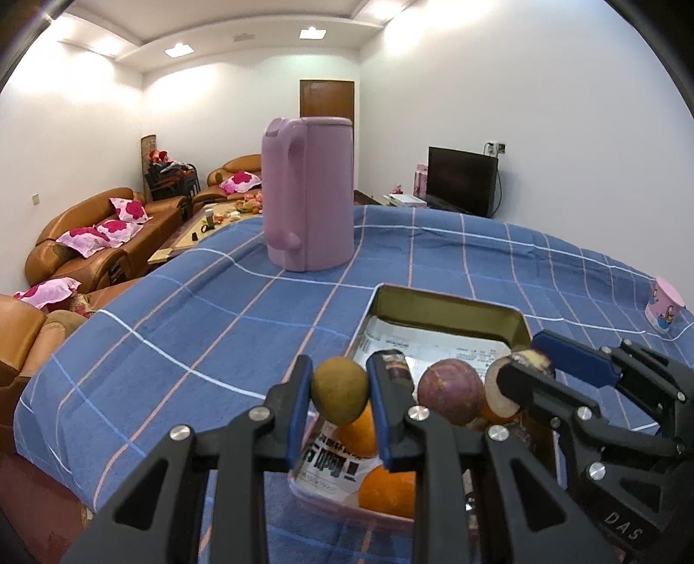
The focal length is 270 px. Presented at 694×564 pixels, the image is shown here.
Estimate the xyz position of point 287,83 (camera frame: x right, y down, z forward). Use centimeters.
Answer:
(-81.0, -329.8, 306.6)

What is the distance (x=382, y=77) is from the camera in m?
2.57

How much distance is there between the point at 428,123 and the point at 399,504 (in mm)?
2713

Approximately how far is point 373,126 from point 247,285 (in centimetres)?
380.1

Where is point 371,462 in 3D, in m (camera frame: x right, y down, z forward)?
(0.021, 0.108, 0.148)

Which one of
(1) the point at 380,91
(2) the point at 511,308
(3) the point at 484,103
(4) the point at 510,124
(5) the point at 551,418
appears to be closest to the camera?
(5) the point at 551,418

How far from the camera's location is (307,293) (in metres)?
0.32

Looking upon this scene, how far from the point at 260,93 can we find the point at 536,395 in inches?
177.84

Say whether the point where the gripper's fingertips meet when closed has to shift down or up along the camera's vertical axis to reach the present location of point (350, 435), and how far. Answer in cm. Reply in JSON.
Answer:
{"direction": "down", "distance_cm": 4.8}

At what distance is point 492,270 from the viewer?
1.236 feet

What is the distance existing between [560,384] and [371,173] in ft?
13.17

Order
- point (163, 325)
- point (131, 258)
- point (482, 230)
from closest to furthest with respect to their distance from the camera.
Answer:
point (163, 325)
point (482, 230)
point (131, 258)

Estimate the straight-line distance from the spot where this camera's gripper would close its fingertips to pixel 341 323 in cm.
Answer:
13.8

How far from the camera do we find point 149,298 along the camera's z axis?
0.26 m

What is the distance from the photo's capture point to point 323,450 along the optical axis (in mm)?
149

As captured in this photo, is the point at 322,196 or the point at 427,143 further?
the point at 427,143

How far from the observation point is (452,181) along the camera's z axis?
1.71 m

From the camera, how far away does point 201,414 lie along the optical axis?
6.67 inches

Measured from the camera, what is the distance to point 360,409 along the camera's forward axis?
104 millimetres

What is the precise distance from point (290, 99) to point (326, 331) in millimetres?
4352

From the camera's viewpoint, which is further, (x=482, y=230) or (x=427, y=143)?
(x=427, y=143)

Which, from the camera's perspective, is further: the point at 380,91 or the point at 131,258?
the point at 380,91

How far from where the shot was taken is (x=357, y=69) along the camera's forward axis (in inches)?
124.00

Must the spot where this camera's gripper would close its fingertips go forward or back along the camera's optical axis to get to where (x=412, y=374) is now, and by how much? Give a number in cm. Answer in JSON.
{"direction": "forward", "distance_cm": 8.5}

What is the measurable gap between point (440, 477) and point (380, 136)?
12.430 ft

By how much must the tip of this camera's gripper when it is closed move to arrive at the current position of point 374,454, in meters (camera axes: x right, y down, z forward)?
(0.022, 0.066, 0.015)

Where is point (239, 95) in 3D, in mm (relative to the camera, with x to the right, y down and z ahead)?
(-1527, -3073, 2967)
